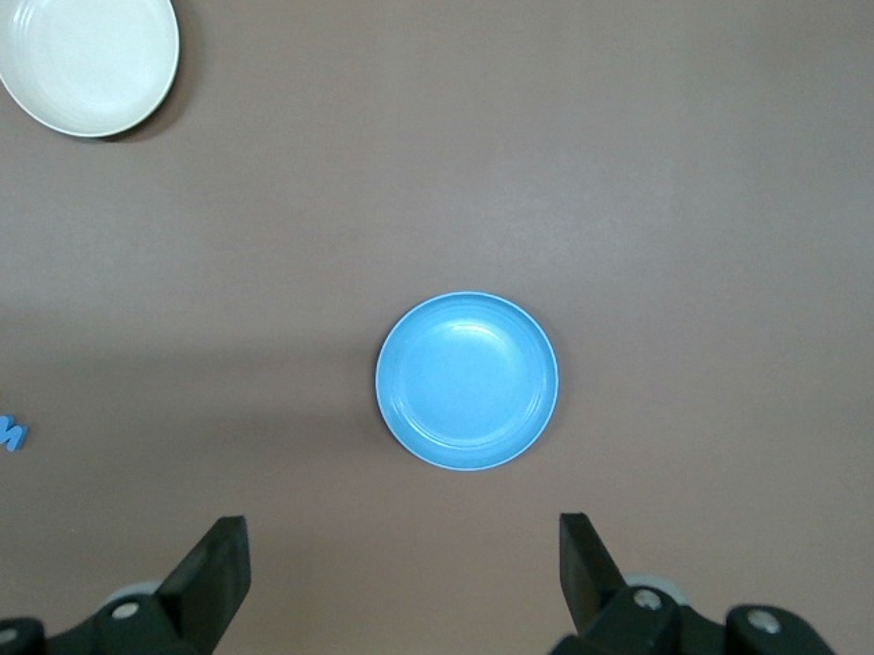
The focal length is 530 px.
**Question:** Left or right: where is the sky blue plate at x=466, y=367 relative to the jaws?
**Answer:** right

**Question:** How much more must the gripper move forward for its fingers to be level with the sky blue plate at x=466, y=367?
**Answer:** approximately 42.4 cm

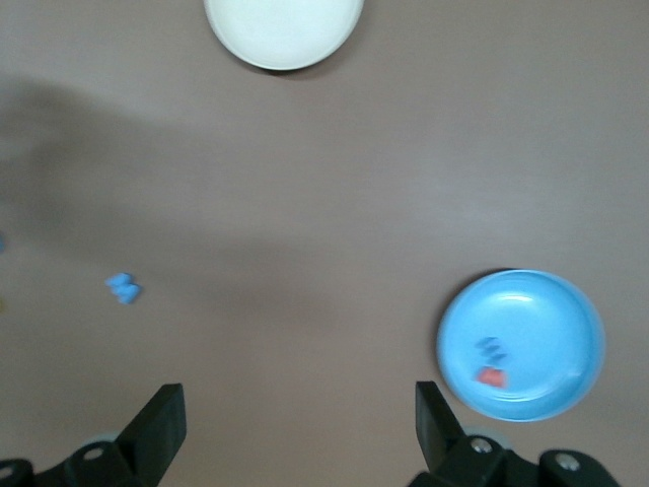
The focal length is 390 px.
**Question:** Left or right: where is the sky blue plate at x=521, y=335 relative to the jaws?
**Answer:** right

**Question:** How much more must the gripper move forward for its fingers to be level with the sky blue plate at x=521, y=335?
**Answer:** approximately 33.4 cm

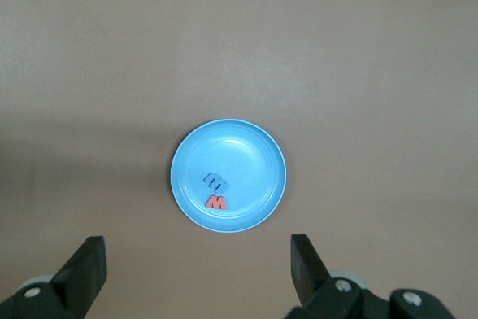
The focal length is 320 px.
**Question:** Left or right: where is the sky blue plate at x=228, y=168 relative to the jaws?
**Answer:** right

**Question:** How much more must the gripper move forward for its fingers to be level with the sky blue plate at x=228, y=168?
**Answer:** approximately 38.4 cm

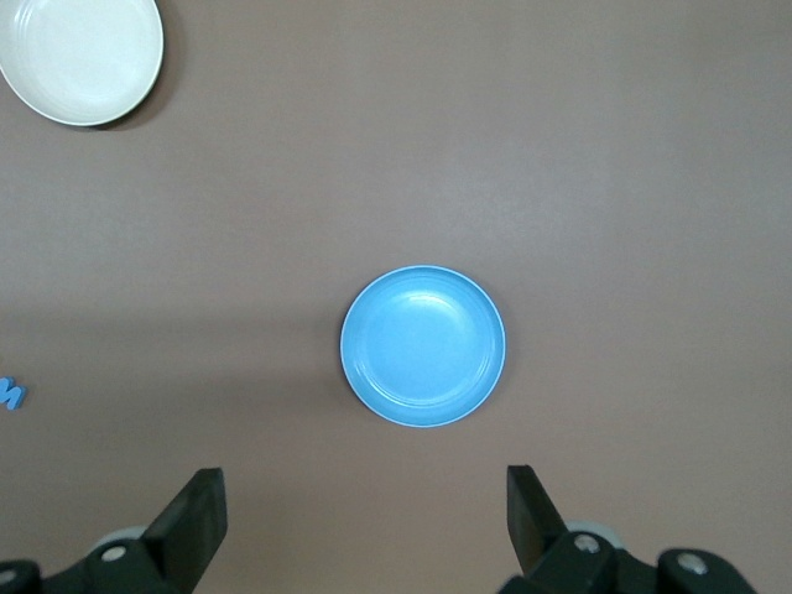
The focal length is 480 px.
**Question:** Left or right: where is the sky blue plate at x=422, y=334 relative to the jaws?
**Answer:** right

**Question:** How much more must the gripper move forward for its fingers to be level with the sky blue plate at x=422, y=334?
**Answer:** approximately 42.5 cm

